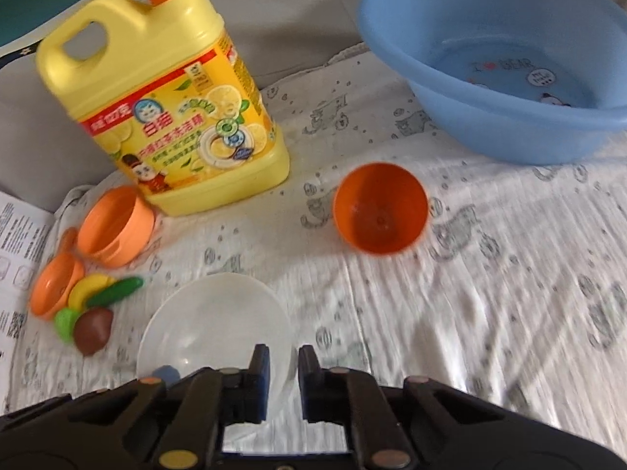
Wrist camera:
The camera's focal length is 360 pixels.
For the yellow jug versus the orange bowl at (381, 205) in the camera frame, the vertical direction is up.
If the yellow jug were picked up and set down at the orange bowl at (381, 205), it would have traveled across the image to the right.
